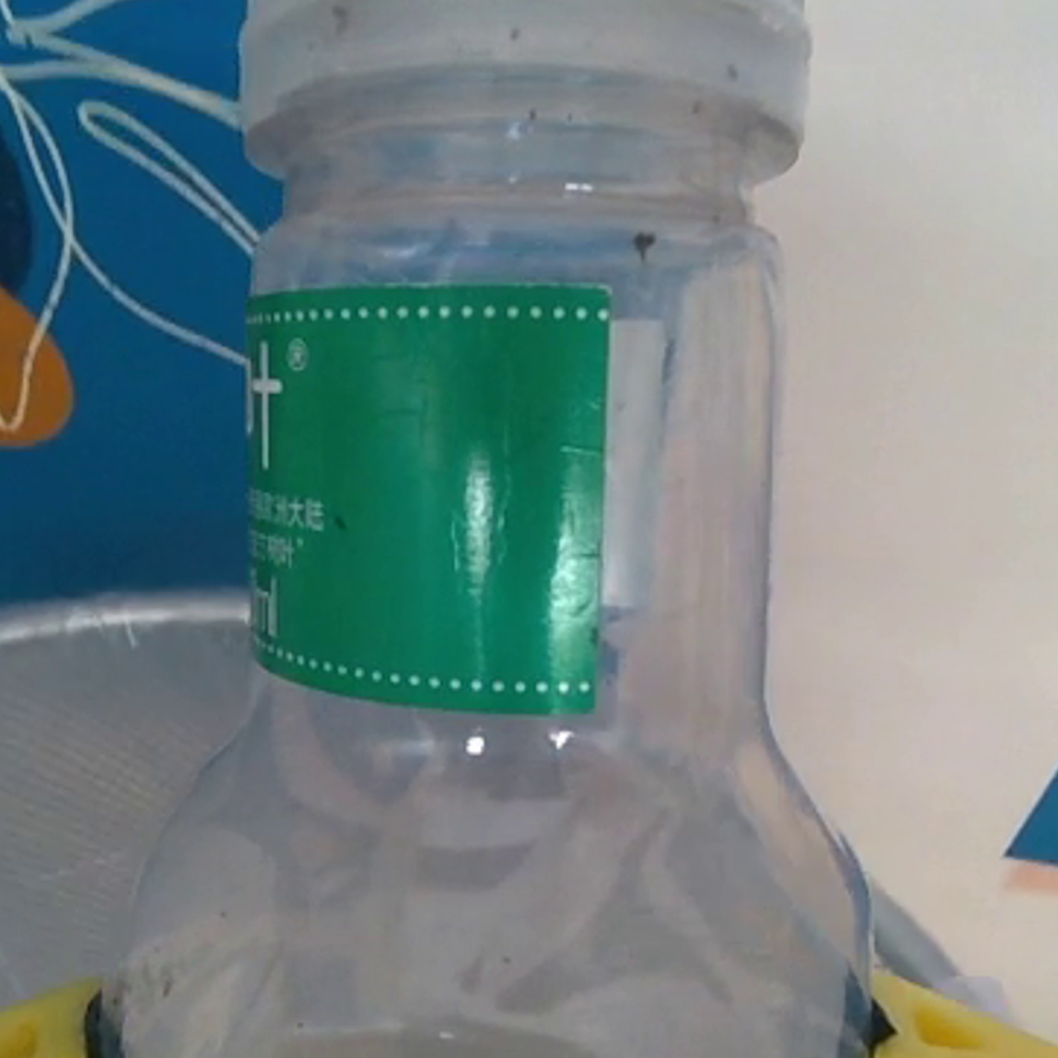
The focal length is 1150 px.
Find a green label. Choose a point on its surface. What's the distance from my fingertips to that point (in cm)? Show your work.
Where the fingertips would meet: pixel (475, 1051), depth: about 9.4 cm
Green label: pixel (426, 421), depth: about 7.1 cm
Ahead = object depth - fingertip depth = 7.1 - 9.4 = -2.3 cm
Right of the fingertips: about -0.3 cm
Down from the fingertips: about -4.7 cm
Straight-line distance = sqrt(ahead^2 + right^2 + down^2) = sqrt((-2.3)^2 + (-0.3)^2 + (-4.7)^2) = 5.2 cm
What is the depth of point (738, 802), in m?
0.077
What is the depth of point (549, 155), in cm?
7.3
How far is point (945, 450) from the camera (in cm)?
25.8
